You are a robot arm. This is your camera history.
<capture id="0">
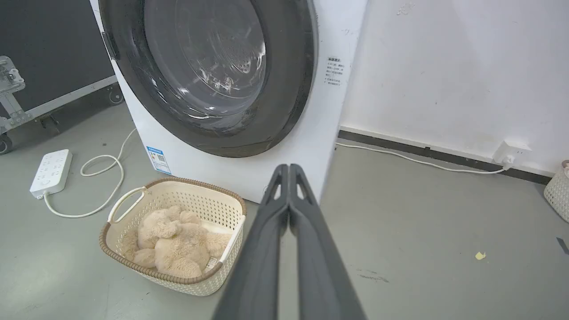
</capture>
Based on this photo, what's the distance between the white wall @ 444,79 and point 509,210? Estimated: 53.5 centimeters.
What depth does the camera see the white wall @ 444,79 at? 79.1 centimeters, roughly.
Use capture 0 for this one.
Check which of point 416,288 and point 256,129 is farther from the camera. The more distant is point 416,288.
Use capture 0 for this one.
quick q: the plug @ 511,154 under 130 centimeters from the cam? yes
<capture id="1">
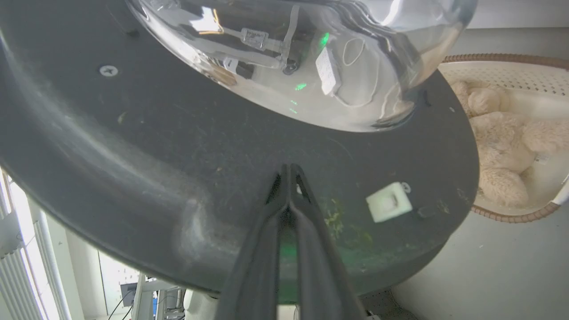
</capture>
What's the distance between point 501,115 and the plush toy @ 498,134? It's about 4.0 centimeters.
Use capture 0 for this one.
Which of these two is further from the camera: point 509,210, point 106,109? Point 106,109 is the more distant one.
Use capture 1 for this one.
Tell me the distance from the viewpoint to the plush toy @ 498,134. Somewhere near 34.9 centimeters.
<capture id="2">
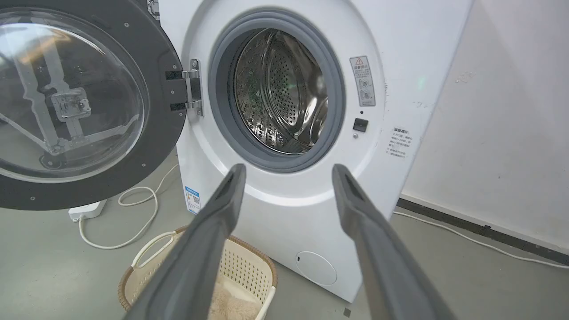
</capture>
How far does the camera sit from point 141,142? About 49.9 centimeters.
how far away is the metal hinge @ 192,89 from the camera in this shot Close to 54.5 centimeters.
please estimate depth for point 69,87 Roughly 36.2 centimeters from the viewpoint.
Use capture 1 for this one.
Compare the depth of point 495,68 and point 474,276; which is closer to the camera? Point 495,68 is closer.
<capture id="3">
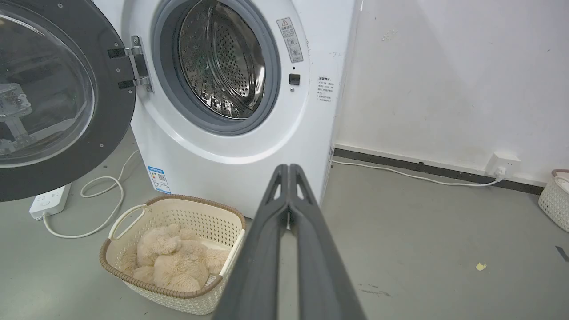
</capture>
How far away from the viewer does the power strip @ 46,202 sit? Estimated at 74.0 centimeters.
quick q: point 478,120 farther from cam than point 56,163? yes
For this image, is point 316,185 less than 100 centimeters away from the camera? yes
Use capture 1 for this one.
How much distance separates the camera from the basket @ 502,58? Close to 31.8 centimeters.
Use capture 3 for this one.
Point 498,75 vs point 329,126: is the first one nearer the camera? no
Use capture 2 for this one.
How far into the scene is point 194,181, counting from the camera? Looks like 69.0 centimeters.
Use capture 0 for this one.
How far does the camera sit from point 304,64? 35.7 centimeters.
